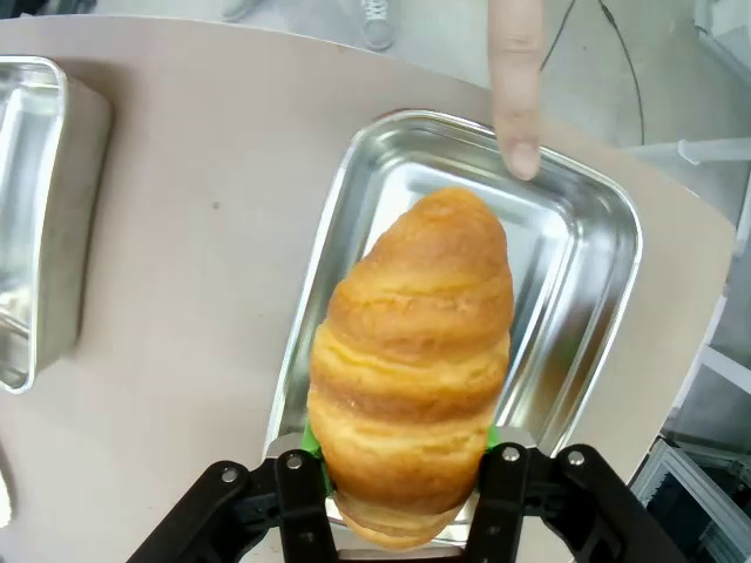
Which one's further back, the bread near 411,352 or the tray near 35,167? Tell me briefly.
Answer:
The tray is more distant.
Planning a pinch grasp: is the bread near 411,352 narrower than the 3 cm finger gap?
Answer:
No.
